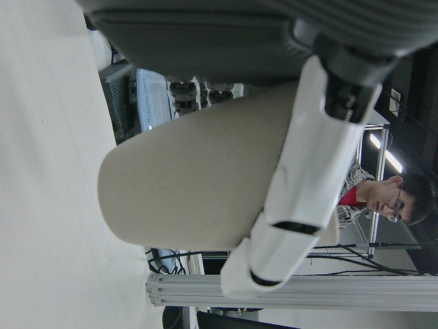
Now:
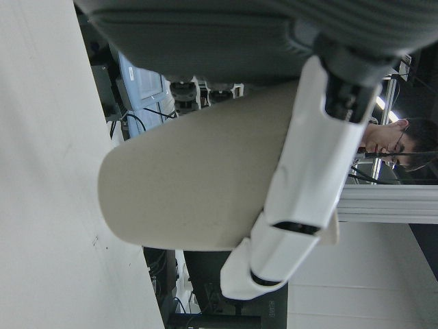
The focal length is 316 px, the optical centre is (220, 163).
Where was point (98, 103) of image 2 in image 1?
hidden
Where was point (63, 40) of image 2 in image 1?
hidden
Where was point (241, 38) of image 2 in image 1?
on the gripper
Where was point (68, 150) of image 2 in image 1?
[109, 286]
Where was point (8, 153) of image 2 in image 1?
[69, 313]
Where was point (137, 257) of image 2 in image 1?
out of view
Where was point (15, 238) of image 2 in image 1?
out of view
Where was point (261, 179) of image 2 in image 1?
moved
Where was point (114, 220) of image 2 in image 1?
moved
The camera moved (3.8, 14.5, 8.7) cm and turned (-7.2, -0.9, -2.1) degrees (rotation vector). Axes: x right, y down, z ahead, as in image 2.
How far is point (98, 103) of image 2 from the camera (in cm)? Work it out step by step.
Same point in image 1: hidden, so can't triangulate
Depth: about 52.4 cm
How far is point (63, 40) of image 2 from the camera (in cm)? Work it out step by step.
Same point in image 1: hidden, so can't triangulate
Depth: about 43.8 cm
